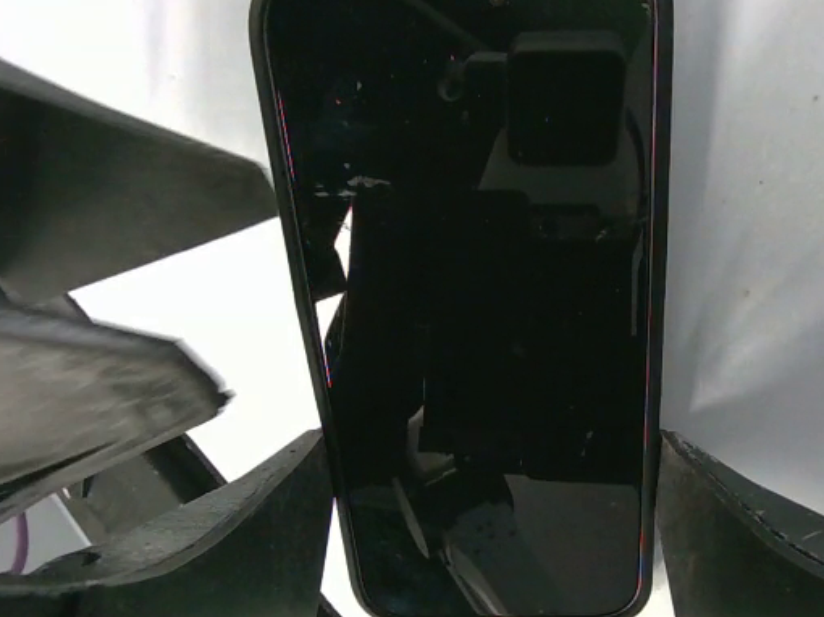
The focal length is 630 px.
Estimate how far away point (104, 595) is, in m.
0.06
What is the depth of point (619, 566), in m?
0.15
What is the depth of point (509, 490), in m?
0.14
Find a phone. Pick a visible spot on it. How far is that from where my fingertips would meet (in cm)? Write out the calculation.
Where the fingertips would meet: at (496, 443), depth ≈ 14.9 cm
Phone: at (485, 126), depth ≈ 11.7 cm
Forward = object depth − fingertip depth = 11.7 − 14.9 = -3.2 cm
Right of the fingertips ≈ -0.2 cm
Down from the fingertips ≈ -6.2 cm
Straight-line distance = √(forward² + right² + down²) = √((-3.2)² + (-0.2)² + (-6.2)²) = 7.0 cm
